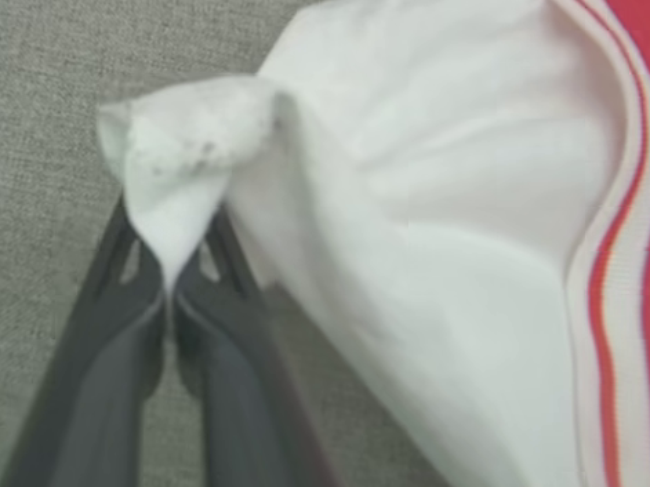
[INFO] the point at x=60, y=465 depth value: 5.9 cm
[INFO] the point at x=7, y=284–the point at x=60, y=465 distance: 8.1 cm
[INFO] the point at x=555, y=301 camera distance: 15.3 cm
